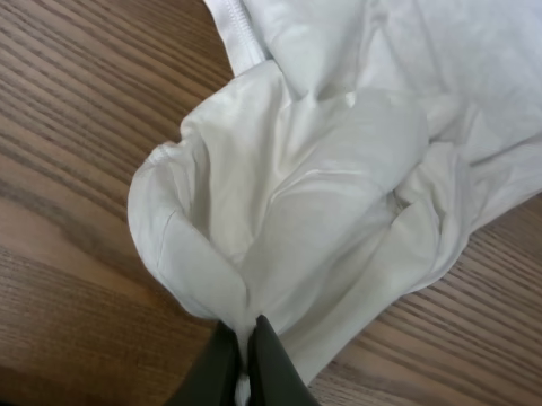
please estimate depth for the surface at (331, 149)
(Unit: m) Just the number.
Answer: 0.241
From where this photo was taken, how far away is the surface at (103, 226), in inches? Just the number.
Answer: 8.3
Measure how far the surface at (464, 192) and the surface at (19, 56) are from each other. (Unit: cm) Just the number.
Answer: 29.6
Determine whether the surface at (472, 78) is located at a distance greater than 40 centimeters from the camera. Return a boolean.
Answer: False
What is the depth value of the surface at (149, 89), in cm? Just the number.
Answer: 21.3
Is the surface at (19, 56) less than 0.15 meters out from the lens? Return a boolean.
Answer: False
